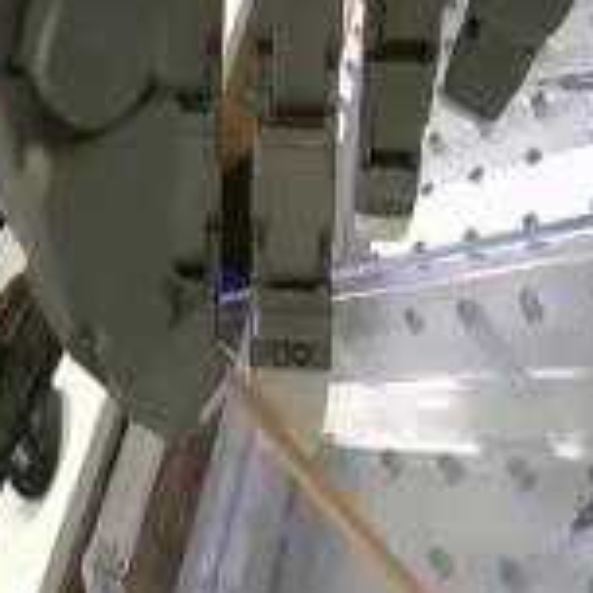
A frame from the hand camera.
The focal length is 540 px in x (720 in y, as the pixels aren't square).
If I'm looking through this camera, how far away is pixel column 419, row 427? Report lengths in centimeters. 20.9 cm.
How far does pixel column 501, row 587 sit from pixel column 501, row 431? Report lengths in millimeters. 37 mm.
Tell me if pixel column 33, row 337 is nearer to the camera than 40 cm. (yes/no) No.
